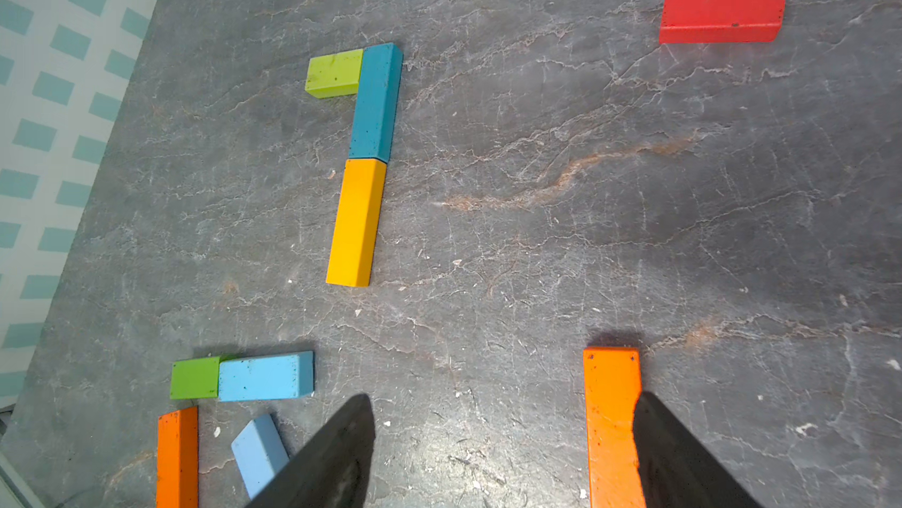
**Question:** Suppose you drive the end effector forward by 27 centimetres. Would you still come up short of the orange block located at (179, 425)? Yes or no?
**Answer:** no

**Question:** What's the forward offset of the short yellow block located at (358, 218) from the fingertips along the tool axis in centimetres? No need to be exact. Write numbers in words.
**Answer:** eighteen centimetres

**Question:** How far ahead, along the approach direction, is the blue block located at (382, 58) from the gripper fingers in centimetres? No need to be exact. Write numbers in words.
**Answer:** twenty-five centimetres

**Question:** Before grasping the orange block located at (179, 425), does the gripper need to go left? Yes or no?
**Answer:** yes

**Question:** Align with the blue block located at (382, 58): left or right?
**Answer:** left

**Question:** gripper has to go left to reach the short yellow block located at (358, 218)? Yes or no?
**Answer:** yes

